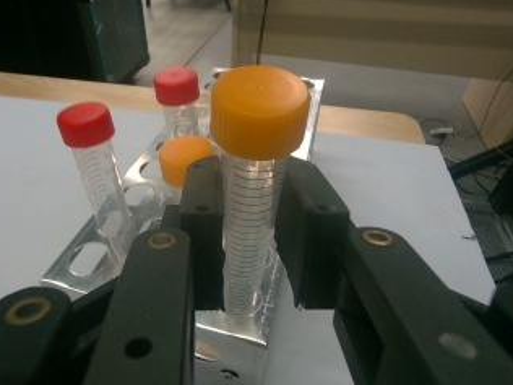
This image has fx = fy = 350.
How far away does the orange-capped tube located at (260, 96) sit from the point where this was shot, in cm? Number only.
6.5
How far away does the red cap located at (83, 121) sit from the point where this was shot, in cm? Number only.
13.5
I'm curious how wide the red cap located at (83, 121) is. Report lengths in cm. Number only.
2.0
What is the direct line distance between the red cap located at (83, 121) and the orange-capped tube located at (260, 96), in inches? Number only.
3.7
